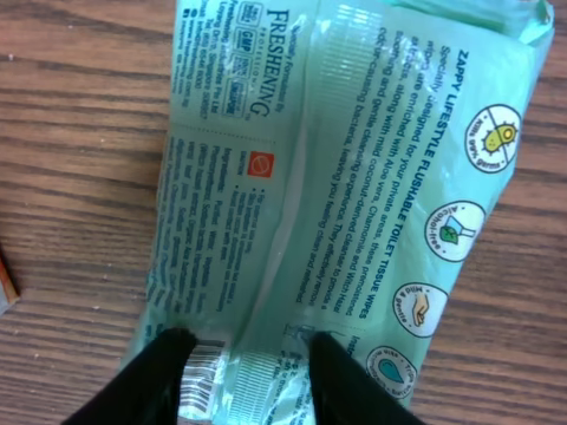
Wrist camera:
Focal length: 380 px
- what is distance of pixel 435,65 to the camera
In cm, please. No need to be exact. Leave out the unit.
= 7
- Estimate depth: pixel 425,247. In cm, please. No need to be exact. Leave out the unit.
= 8
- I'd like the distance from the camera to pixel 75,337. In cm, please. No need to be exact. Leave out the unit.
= 12
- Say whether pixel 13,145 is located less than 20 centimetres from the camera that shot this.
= Yes.
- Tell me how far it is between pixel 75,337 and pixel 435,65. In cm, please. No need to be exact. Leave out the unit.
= 12
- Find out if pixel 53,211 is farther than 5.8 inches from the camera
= No.
